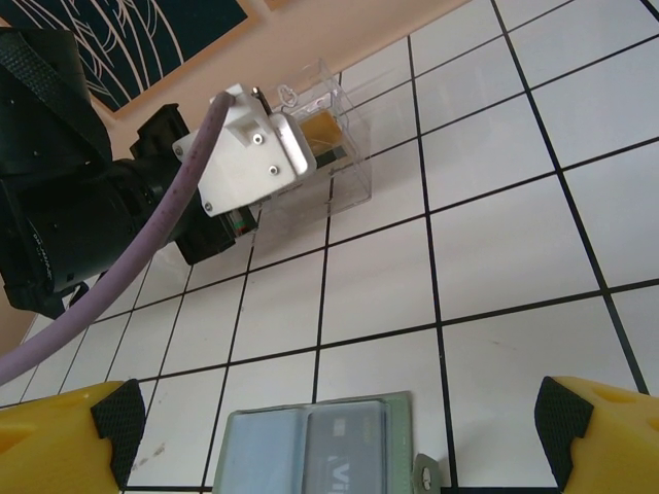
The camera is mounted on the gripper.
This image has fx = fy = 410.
Relative to the point at x=257, y=113, the point at x=377, y=414 is further back by 3.7 centimetres.
